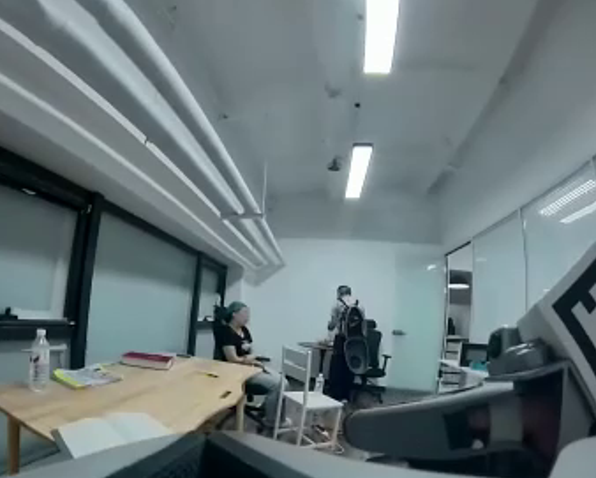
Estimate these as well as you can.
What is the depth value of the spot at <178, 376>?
1.12m.
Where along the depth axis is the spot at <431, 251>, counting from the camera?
4.99m.
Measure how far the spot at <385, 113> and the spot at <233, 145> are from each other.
1.81m.
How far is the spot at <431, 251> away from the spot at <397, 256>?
0.65m.
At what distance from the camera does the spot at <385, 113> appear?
3.24m.
